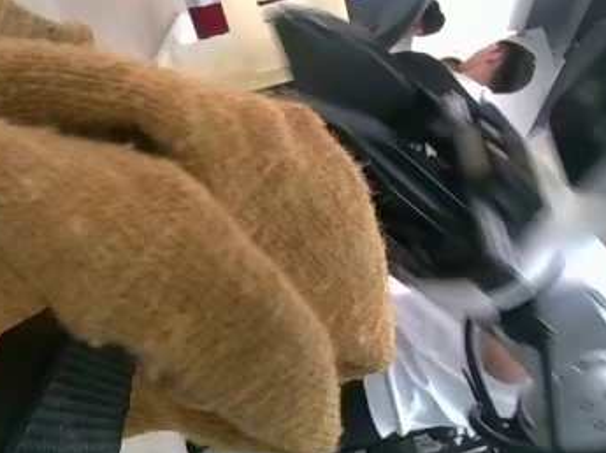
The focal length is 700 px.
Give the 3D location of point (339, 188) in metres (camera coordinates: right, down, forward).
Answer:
(0.004, -0.004, 0.082)

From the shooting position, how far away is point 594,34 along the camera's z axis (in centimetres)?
22.0

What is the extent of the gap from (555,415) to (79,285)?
279 millimetres

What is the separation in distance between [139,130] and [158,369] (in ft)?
0.083

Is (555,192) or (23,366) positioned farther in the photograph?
(555,192)

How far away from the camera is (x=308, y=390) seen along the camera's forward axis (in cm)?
7.8

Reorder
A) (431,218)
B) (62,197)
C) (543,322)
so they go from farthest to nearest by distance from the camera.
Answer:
(543,322)
(431,218)
(62,197)

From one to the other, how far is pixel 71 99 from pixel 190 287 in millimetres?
23

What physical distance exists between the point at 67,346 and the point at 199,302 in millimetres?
14

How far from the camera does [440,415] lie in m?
1.108

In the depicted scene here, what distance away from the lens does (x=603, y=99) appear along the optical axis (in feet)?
0.686

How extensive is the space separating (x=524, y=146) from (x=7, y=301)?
0.588 ft

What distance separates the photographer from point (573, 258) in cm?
26.0

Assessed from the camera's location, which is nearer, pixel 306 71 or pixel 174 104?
pixel 174 104

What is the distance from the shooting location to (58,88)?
0.071m

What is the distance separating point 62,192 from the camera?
6.3 cm

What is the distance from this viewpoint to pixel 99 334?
68 mm

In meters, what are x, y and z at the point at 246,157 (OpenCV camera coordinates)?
(-0.006, -0.007, 0.076)

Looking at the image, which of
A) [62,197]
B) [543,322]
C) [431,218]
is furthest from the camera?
[543,322]

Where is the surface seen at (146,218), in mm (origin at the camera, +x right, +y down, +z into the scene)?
(-15, -1, 65)

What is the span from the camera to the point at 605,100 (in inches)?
8.23

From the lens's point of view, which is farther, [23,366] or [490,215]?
[490,215]

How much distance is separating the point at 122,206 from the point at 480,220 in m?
0.162
